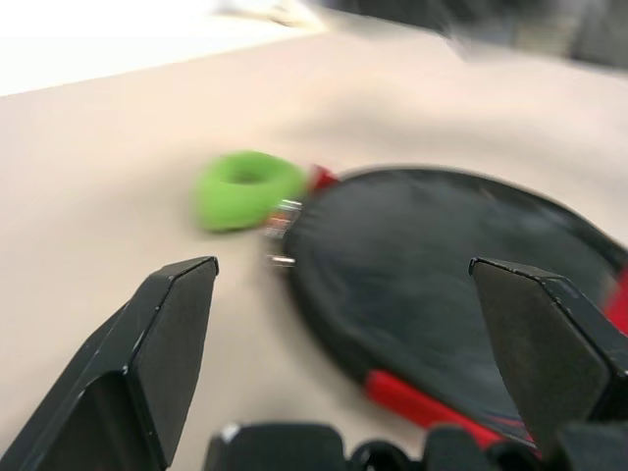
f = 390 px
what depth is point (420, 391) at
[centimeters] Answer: About 13.2 cm
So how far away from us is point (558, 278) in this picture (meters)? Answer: About 0.078 m
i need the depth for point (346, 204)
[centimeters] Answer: About 22.5 cm
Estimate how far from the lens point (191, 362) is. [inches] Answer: About 3.2 in
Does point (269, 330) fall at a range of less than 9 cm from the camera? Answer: No
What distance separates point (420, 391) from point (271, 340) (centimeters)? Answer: About 6.7 cm
